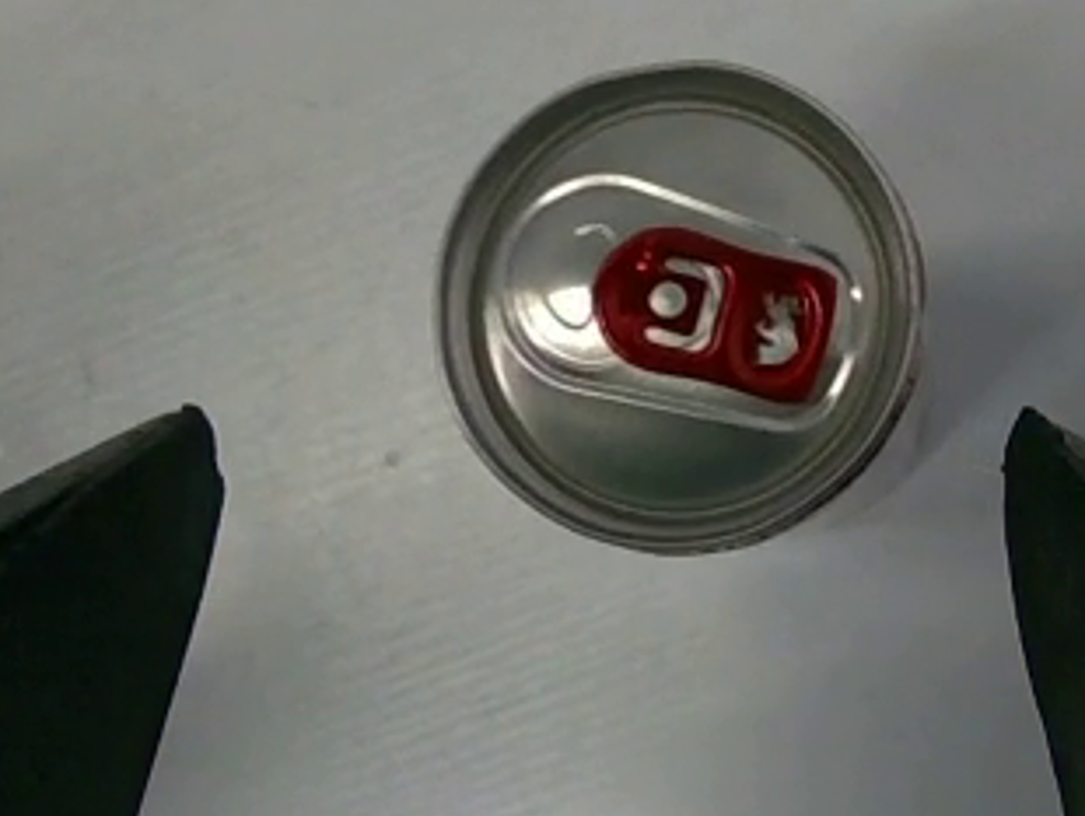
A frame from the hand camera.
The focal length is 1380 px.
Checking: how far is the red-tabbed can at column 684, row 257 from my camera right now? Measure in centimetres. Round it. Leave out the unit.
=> 14
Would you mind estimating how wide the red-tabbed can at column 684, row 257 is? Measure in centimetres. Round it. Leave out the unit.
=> 5
